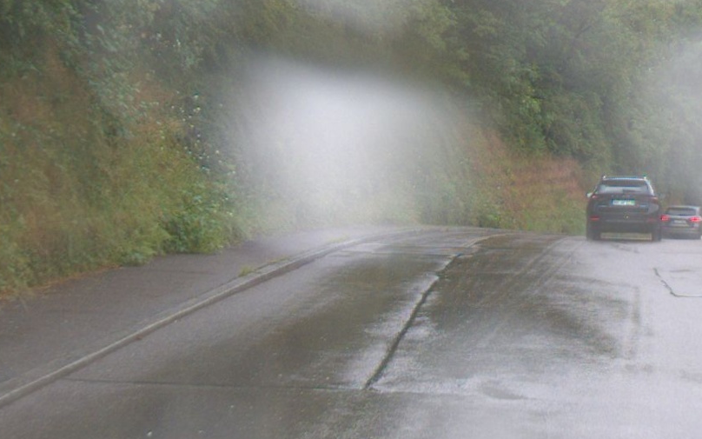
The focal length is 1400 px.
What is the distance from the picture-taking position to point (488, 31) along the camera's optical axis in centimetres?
5540

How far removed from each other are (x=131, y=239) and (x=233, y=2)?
30.7ft

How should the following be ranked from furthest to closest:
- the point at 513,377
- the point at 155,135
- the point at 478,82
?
the point at 478,82 → the point at 155,135 → the point at 513,377

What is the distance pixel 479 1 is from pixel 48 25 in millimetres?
43504

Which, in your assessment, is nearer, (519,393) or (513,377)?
(519,393)

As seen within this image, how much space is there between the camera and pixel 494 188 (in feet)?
185

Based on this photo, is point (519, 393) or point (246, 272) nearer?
point (519, 393)

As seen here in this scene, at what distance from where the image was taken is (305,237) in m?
24.8

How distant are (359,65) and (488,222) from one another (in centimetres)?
1599

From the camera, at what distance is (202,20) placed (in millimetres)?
21428

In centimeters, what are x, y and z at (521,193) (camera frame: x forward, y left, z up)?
(6126, -749, 107)

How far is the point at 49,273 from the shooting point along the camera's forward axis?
14270mm

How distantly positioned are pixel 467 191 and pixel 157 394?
1663 inches

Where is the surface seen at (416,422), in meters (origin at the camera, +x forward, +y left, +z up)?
(7.95, -0.37, -1.08)

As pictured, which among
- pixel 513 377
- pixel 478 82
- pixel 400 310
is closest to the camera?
pixel 513 377

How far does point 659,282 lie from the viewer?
58.0 feet

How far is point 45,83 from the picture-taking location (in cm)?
1667

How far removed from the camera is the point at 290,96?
30.7m

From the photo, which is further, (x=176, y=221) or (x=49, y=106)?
(x=176, y=221)

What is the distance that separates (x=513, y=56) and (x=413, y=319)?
5108 centimetres

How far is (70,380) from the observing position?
913cm

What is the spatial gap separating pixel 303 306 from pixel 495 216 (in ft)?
133

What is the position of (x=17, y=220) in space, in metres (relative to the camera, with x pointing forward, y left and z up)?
(13.65, 3.11, 0.01)
